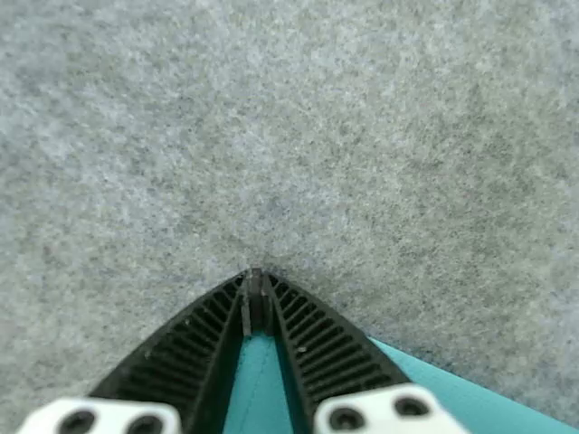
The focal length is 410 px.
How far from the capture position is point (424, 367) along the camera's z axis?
0.422 ft

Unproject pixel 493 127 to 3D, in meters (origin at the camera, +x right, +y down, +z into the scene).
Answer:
(0.068, -0.028, 0.133)

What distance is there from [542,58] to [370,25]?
0.058 m

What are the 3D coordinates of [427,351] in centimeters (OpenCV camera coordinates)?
(4.6, 4.3, 13.0)

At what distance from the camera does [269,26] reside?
126 mm

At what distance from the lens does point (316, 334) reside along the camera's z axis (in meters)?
0.099

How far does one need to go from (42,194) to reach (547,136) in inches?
6.19

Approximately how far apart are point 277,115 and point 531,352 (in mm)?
111

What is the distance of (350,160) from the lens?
0.128 metres

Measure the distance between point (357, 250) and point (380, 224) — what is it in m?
0.011

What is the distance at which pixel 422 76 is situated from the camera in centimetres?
13.1

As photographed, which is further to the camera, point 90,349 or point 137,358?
point 90,349

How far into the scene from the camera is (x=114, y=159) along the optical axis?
121 mm

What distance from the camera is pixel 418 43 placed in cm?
13.1

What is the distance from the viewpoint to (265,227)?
12.5cm

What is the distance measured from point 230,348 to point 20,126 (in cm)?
8.6

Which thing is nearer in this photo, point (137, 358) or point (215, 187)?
point (137, 358)

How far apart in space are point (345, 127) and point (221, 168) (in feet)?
0.132

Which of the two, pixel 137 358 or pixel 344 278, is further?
pixel 344 278

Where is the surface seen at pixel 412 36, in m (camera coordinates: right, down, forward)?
(0.042, -0.056, 0.131)

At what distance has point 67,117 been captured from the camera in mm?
120
